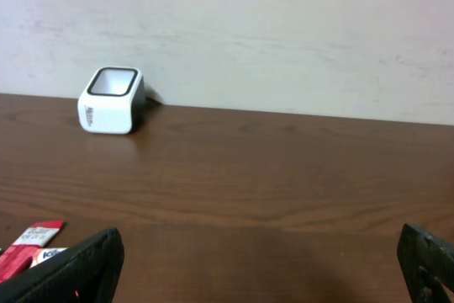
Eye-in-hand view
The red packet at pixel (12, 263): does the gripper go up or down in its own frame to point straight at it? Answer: down
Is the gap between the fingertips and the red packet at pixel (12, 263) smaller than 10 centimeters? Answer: no
